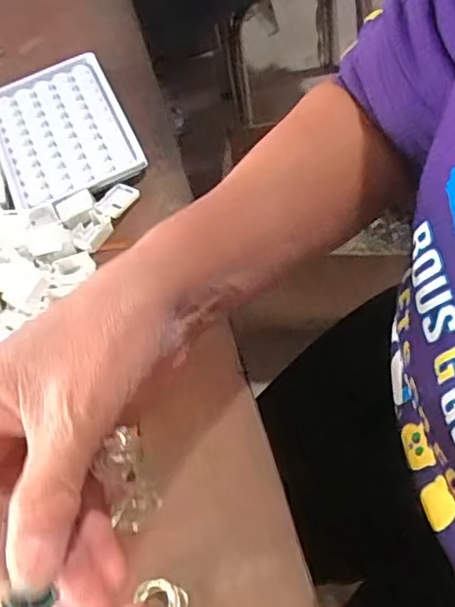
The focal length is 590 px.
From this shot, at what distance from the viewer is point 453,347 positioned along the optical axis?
26.1 centimetres

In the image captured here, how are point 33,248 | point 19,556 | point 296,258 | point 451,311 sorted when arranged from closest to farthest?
point 19,556 → point 451,311 → point 296,258 → point 33,248

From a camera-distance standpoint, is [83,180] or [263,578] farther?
[83,180]

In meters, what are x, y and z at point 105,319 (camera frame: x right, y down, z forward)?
(-0.043, 0.006, 0.215)

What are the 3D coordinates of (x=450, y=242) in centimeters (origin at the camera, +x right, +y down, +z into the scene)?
(10.3, -2.8, 26.9)

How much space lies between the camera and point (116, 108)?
0.446m

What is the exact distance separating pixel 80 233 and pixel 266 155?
0.157 m

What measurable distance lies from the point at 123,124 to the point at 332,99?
0.565ft

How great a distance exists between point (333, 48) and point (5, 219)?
1.249m

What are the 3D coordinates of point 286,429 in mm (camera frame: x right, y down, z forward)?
(56, 119, 573)

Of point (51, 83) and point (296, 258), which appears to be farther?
point (51, 83)

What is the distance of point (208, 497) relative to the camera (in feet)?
1.022

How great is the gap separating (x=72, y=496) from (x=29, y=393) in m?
0.036

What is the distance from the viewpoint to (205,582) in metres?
0.293

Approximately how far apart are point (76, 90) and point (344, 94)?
22.7 cm

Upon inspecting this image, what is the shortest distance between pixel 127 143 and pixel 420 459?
28.7 cm

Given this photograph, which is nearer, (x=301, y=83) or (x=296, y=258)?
(x=296, y=258)

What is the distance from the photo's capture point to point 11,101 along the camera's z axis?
463mm

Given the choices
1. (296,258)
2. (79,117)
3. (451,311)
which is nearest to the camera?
(451,311)

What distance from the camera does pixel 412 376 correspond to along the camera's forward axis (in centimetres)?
29.3

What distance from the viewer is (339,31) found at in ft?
4.630

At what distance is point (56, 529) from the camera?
0.619 ft

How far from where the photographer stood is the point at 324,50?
143.3cm
